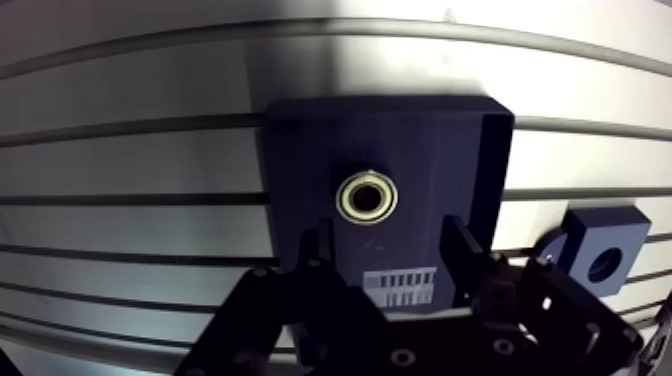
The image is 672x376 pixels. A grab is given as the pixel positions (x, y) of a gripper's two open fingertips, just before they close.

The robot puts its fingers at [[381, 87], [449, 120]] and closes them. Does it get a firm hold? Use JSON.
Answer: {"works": false, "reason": "slips"}

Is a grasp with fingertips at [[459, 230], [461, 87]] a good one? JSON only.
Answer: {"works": true}

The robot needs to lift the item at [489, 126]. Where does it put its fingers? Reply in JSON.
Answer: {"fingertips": [[383, 78], [384, 127]]}

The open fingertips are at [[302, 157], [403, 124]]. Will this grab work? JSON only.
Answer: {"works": false, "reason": "misses"}

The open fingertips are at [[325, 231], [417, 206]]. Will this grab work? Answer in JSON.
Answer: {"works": false, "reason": "slips"}

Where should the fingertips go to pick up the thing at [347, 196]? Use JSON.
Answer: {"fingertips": [[316, 202], [413, 180]]}

